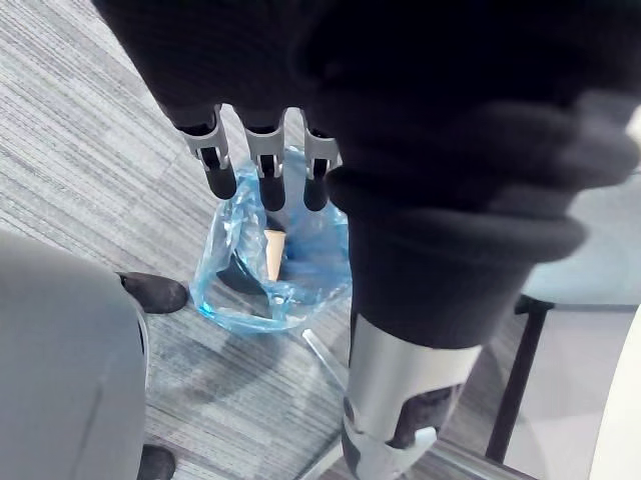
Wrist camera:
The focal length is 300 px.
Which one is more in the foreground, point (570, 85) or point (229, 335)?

Point (570, 85)

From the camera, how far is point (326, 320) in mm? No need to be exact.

710 mm

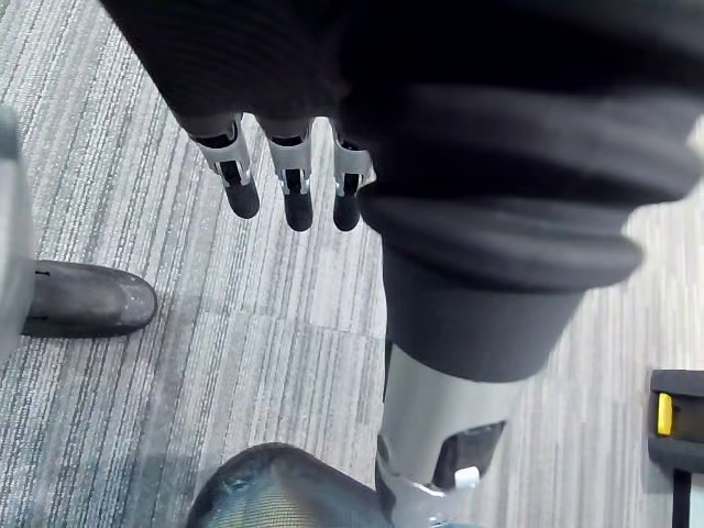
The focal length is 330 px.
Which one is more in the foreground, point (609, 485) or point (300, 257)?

Point (300, 257)

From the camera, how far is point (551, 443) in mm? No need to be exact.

718 mm

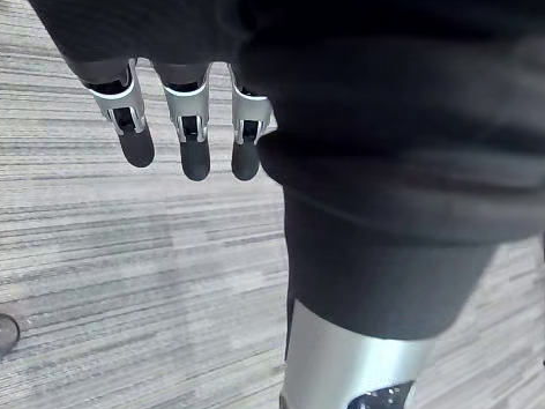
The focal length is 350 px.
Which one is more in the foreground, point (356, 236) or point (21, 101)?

Point (356, 236)

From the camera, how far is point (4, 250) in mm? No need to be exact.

490 mm

